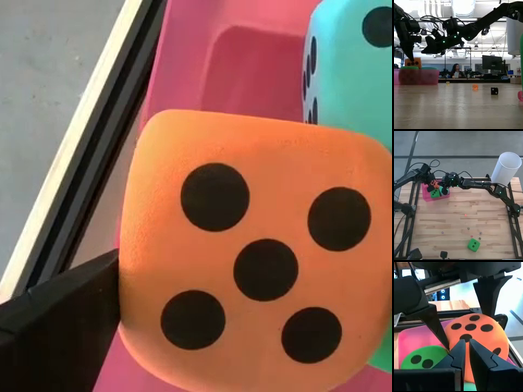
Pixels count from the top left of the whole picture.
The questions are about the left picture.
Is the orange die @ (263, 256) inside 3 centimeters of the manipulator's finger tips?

yes

